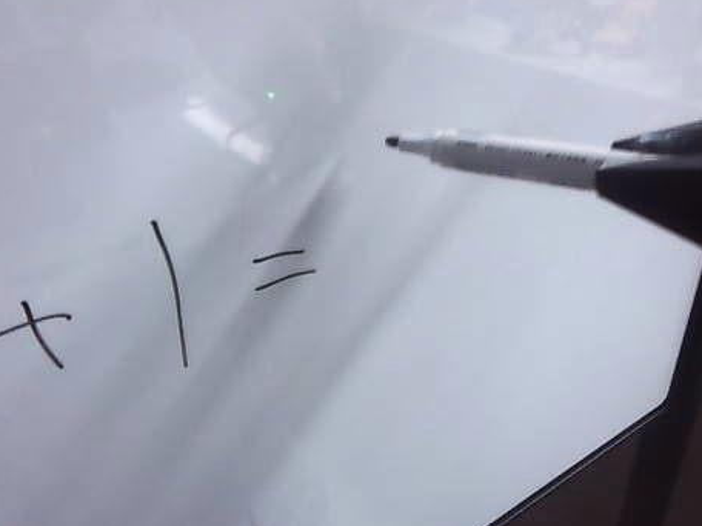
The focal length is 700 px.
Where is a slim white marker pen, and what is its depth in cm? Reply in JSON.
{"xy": [568, 165], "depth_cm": 24.2}
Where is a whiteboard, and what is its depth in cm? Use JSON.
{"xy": [79, 85], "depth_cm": 22.7}
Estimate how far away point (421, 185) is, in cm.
33.8
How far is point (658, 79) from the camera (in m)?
0.41
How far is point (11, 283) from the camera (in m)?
0.24
